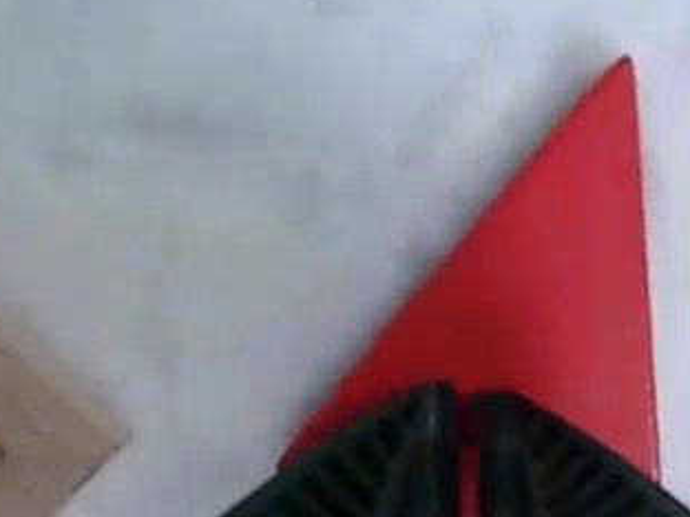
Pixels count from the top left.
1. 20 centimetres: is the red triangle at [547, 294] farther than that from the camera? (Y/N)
N
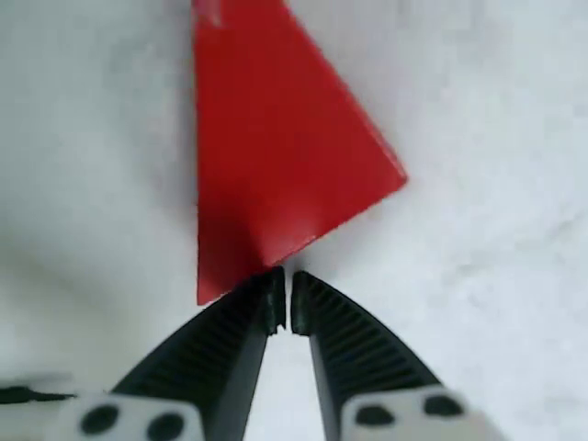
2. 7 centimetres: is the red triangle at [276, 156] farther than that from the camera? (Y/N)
Y
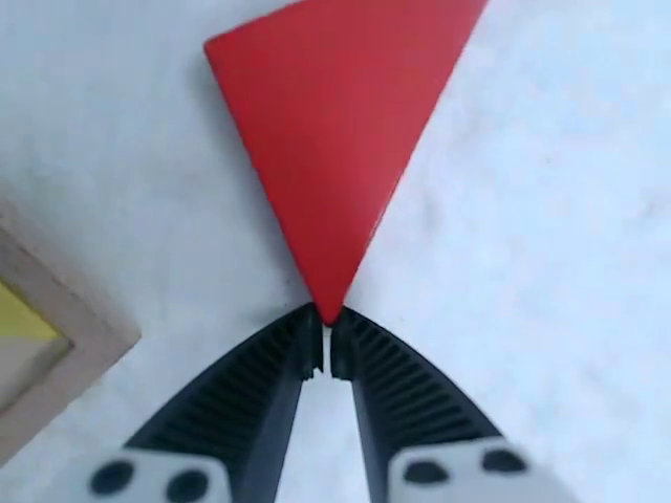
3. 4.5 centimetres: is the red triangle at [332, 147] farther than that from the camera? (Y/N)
Y
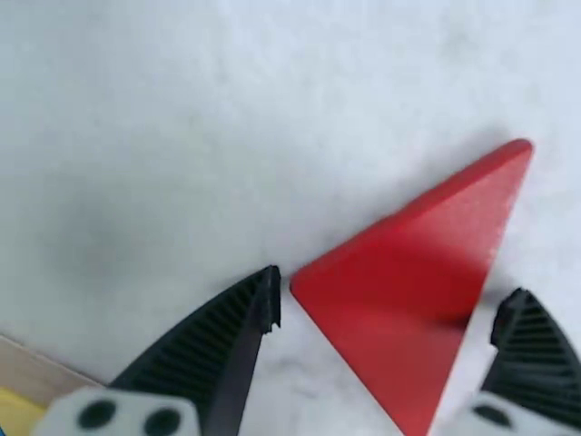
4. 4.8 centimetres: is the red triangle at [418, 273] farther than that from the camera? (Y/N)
Y
